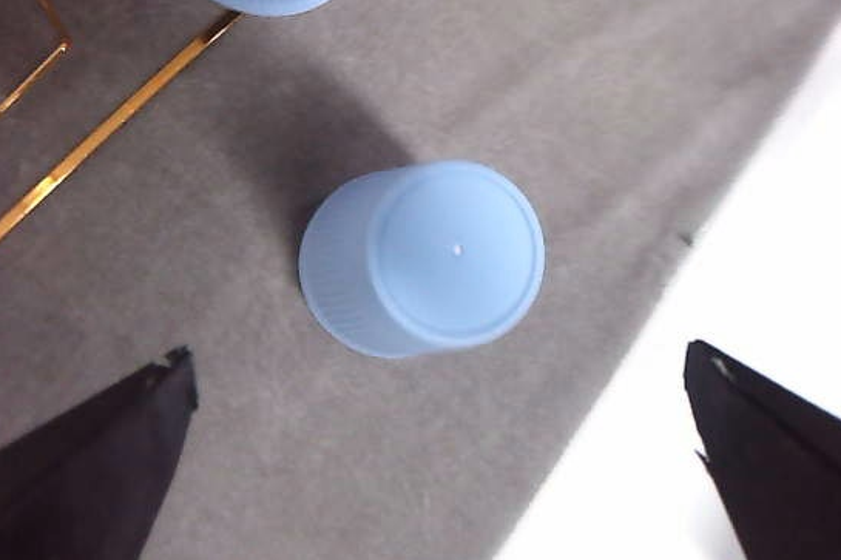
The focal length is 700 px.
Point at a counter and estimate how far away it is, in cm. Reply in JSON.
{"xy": [585, 25], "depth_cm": 38.6}
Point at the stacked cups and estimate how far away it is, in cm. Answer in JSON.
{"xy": [422, 259], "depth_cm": 21.0}
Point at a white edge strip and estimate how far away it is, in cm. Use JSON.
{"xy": [803, 289], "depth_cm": 39.5}
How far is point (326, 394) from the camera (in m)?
0.323
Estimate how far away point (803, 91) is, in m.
0.415
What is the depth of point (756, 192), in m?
0.397
